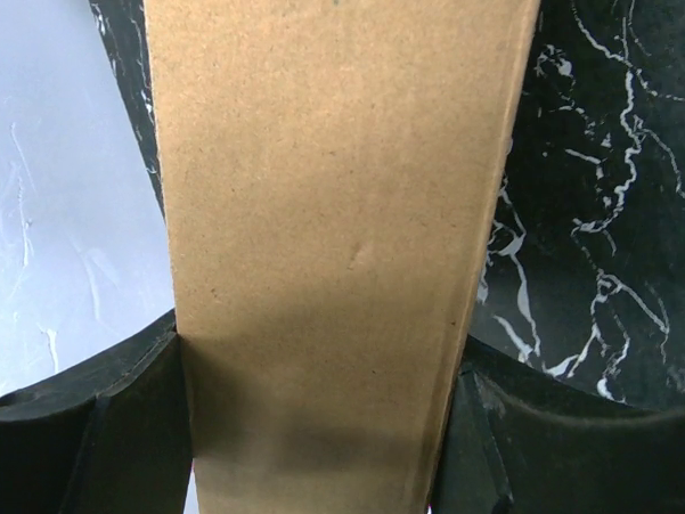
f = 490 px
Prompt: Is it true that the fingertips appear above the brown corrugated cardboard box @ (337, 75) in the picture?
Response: No.

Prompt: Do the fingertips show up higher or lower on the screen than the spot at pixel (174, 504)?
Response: Higher.

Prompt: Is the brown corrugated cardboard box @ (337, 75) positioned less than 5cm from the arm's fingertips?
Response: No.

